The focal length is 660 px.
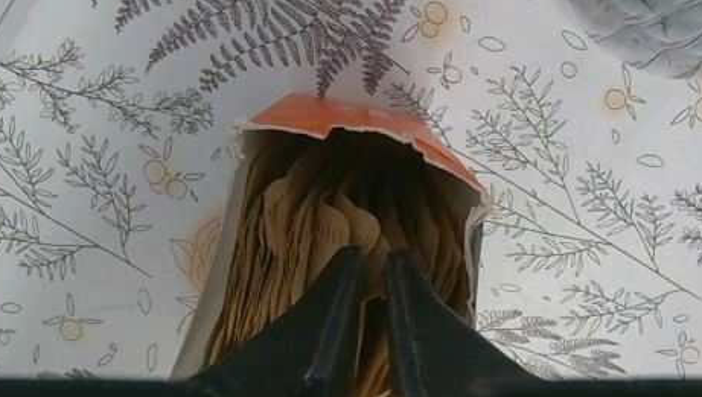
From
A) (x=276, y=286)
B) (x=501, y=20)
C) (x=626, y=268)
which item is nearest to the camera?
(x=276, y=286)

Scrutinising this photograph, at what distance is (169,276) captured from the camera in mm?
271

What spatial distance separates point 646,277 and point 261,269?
0.604ft

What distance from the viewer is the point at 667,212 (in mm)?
260

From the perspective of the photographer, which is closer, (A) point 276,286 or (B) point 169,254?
(A) point 276,286

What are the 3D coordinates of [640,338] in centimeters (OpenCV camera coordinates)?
(12.3, 5.9, 27.3)

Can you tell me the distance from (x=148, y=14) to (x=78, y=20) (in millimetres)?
26

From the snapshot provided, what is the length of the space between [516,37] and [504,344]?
126mm

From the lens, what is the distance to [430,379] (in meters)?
0.077

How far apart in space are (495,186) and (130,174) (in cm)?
14.4

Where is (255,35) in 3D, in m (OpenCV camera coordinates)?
(-0.036, -0.062, 0.248)

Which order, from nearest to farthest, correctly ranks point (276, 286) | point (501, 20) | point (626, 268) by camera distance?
point (276, 286), point (501, 20), point (626, 268)

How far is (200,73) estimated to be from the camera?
0.252 m

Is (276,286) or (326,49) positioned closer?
(276,286)

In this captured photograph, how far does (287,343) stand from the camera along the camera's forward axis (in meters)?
0.091

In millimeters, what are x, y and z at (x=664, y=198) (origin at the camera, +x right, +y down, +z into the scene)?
(127, 0, 259)

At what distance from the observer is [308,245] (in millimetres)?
151

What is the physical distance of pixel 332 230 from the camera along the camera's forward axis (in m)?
0.152

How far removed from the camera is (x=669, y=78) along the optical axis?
24.7 cm

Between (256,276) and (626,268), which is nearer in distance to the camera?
(256,276)

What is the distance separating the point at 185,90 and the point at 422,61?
0.092 m

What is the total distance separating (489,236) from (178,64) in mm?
139

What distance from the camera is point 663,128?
0.253 meters
